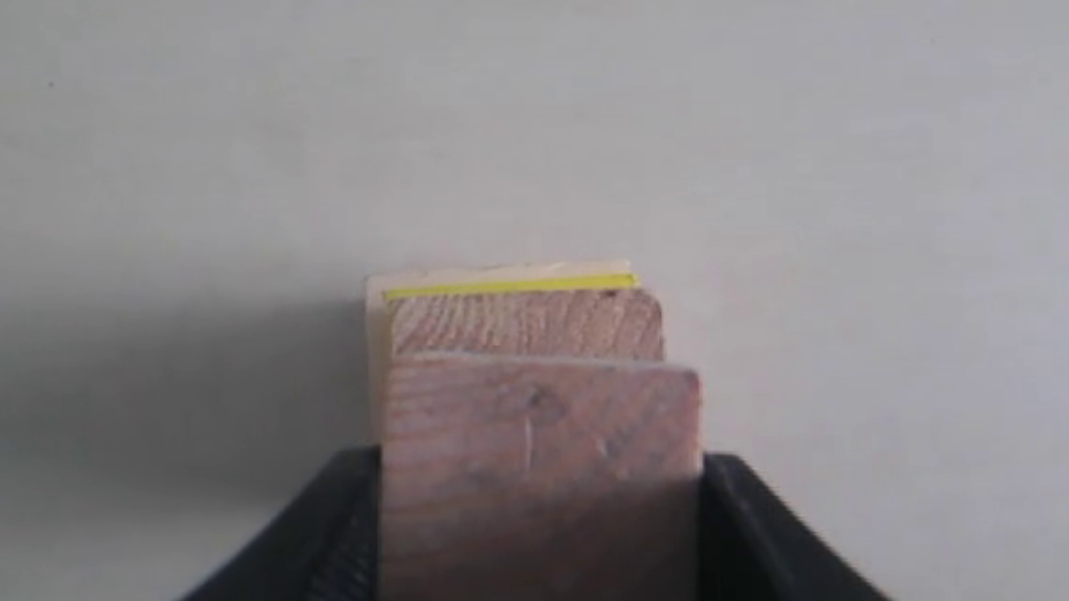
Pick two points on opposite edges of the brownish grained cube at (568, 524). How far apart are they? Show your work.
True span ~ 3.6 cm
Edges: (382, 518), (694, 529)
Apparent span = sqrt((694 - 382)**2 + (529 - 518)**2) = 312 px
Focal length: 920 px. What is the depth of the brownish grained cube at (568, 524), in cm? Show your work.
Distance = focal length * true span / apparent span = 920 * 3.6 / 312 = 10.6 cm
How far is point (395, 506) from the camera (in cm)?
10.8
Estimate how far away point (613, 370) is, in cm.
10.9
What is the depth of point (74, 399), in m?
0.337
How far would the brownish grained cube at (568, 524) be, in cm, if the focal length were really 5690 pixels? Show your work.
Distance = focal length * true span / apparent span = 5690 * 3.6 / 312 = 65.7 cm
